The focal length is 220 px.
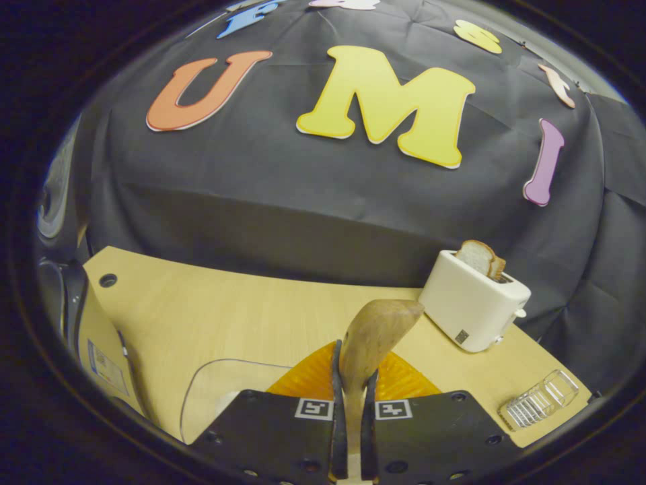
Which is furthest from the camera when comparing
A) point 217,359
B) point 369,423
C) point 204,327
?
point 204,327

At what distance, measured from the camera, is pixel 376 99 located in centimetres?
37.1

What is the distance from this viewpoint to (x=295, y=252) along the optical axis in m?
0.495

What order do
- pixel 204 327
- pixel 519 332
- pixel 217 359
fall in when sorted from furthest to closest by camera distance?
1. pixel 519 332
2. pixel 204 327
3. pixel 217 359

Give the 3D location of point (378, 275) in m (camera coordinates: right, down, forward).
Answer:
(0.133, 0.089, 0.513)

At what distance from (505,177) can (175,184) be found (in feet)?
2.610

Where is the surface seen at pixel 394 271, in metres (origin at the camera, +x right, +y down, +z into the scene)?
(0.171, 0.075, 0.505)

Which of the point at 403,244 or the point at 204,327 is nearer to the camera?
the point at 204,327

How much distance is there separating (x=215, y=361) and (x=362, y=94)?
1.939 feet

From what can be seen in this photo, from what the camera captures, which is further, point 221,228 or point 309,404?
point 221,228

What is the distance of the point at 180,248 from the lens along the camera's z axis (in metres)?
0.501

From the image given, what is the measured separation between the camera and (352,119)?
1.290 feet

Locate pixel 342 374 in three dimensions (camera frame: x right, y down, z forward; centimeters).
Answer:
(0.8, 7.2, 8.9)

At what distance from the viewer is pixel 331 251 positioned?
490 mm

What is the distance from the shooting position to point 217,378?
0.648 ft

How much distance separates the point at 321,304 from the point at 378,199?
0.868ft

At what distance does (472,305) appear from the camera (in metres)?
0.317

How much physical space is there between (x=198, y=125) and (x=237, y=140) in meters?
0.133

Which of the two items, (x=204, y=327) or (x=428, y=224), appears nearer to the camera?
(x=204, y=327)

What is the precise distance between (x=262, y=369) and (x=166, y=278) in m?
0.304

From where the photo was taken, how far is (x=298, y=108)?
0.389 m

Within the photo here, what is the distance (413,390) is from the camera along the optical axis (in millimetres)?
69

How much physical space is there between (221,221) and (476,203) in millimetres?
589
